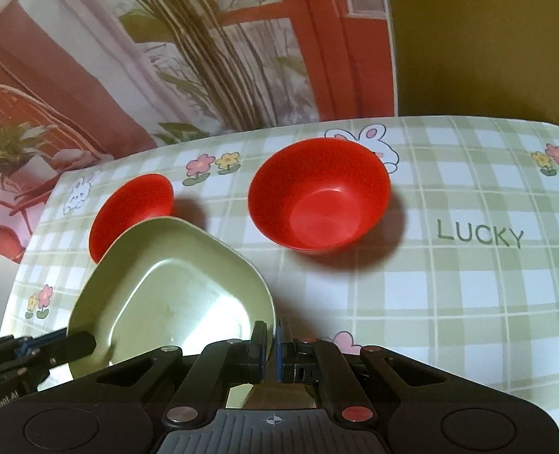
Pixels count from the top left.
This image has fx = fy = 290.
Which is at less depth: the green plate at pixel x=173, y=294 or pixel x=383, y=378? Pixel x=383, y=378.
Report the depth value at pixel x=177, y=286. Approx. 18.2 centimetres.
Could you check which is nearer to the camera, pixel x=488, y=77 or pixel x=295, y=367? Pixel x=295, y=367.
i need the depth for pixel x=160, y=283 Approx. 18.6 centimetres.
